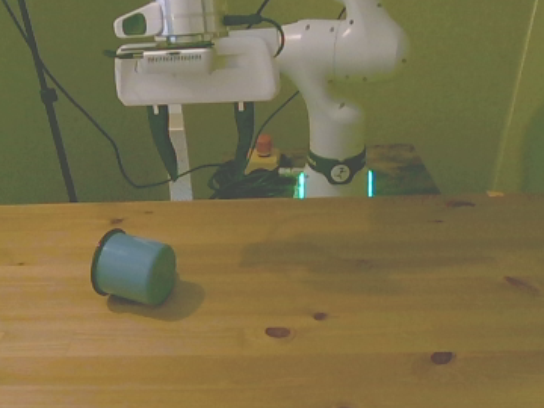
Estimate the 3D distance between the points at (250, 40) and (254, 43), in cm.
0.6
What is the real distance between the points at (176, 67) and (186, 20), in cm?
6.6
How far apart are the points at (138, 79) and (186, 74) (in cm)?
6.2
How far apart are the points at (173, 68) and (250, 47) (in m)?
0.098
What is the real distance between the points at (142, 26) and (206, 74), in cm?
8.9
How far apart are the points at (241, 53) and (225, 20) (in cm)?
4.2
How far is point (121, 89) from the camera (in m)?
0.727
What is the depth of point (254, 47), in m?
0.671
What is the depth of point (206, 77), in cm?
69.8
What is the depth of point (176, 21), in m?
0.655
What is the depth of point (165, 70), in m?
0.706
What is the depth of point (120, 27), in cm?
68.4
